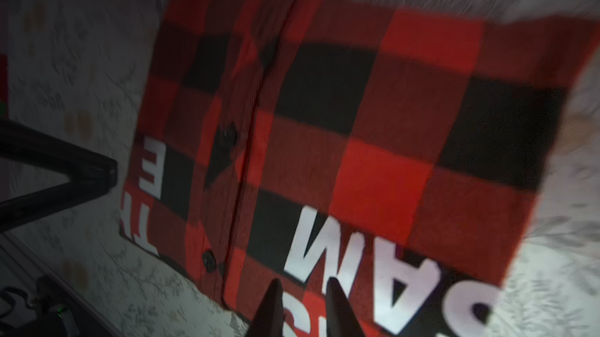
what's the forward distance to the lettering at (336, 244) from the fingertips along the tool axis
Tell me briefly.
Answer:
3.8 cm.
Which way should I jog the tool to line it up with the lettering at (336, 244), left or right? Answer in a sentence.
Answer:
It's right for the lettering at (336, 244).
